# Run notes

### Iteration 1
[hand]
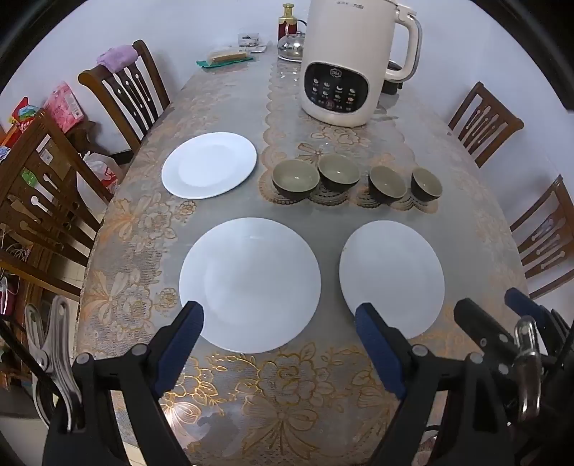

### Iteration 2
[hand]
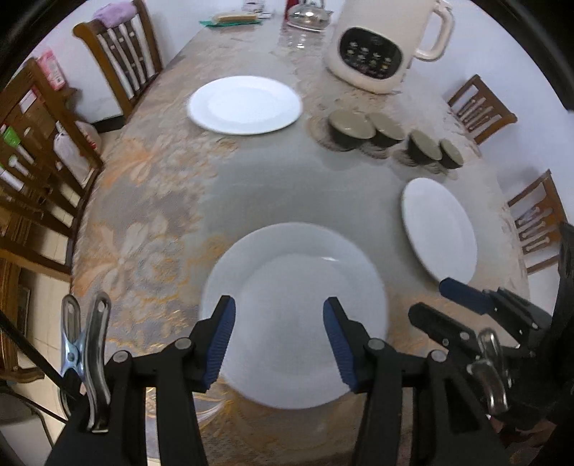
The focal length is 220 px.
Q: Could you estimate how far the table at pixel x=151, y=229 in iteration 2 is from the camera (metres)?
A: 0.177 meters.
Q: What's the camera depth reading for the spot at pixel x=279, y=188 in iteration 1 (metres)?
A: 0.259 meters.
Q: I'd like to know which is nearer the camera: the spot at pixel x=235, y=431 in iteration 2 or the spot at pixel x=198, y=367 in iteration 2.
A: The spot at pixel x=198, y=367 in iteration 2.
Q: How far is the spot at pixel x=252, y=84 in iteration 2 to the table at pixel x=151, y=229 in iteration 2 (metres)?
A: 0.255 meters.
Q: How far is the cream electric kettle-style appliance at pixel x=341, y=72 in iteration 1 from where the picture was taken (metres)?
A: 0.261 meters.
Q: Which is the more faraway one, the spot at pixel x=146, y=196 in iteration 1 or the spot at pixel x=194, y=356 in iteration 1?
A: The spot at pixel x=146, y=196 in iteration 1.
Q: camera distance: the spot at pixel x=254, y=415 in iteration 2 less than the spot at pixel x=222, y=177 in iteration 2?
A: Yes.
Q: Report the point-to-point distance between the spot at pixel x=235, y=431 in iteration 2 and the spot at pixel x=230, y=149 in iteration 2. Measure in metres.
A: 0.272 meters.
